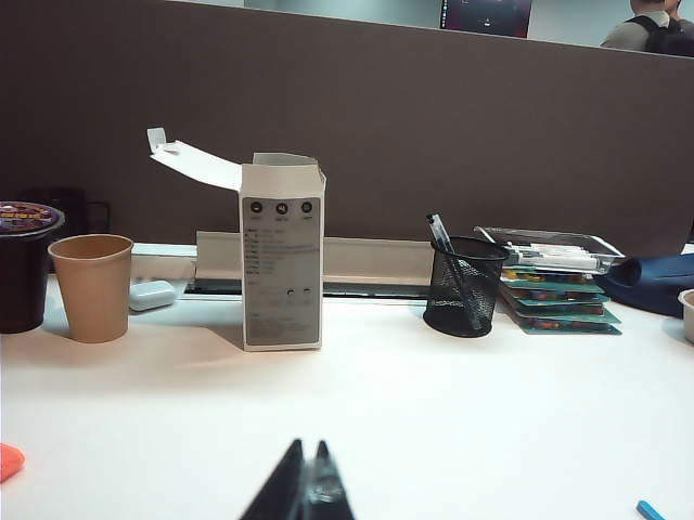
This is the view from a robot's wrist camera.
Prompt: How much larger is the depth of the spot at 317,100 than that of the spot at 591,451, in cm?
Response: 27.2 centimeters

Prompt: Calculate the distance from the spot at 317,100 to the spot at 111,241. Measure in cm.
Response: 32.3 centimeters

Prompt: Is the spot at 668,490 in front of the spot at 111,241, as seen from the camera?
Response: yes

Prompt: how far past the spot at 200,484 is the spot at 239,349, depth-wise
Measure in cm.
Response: 16.9 centimeters

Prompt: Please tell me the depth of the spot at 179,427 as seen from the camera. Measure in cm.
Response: 38.5 centimeters

